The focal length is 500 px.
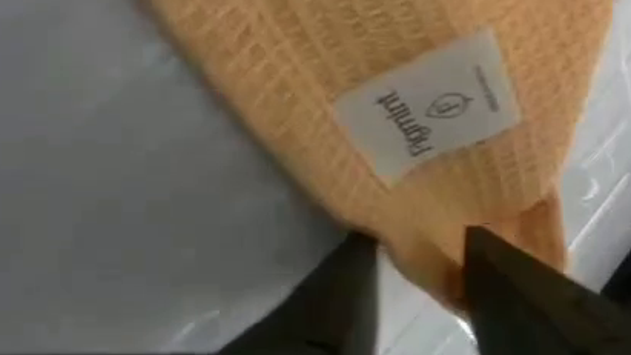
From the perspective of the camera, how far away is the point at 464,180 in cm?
11.2

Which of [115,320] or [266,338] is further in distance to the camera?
[115,320]

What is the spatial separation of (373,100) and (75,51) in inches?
1.98

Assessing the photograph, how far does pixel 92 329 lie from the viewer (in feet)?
0.28

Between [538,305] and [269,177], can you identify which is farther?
[269,177]

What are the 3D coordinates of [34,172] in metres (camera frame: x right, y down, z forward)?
(-0.039, -0.001, 0.074)

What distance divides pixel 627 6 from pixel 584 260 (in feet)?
0.28

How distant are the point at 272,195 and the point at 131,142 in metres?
0.03

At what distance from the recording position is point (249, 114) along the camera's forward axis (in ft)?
0.28

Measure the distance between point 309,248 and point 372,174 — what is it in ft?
0.07

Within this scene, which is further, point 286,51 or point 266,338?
point 286,51

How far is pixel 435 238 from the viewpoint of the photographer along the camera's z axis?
113 mm

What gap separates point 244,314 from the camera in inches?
3.98

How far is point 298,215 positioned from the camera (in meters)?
0.10

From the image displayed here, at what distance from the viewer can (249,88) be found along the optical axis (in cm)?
8.4

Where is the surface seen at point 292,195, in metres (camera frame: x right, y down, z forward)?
(-0.004, 0.004, 0.099)

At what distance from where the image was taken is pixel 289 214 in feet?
0.33

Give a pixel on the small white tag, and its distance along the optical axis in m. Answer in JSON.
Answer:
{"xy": [432, 122], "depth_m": 0.102}
